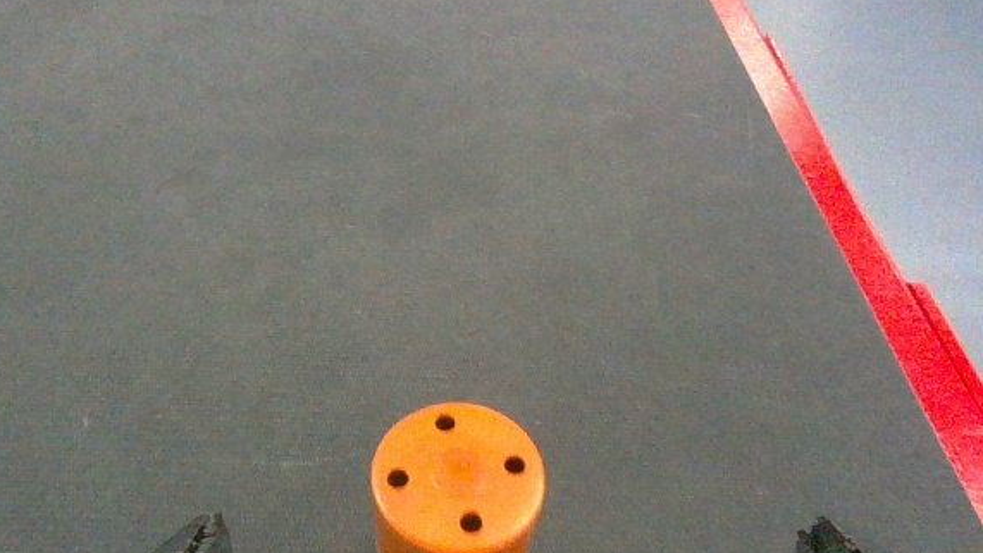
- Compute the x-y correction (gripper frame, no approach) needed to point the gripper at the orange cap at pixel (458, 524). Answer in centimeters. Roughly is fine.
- 1 centimeter to the left / 5 centimeters down.
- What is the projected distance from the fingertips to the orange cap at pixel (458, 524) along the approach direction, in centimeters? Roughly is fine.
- 5 centimeters.
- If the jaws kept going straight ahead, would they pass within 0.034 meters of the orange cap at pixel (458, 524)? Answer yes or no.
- No.
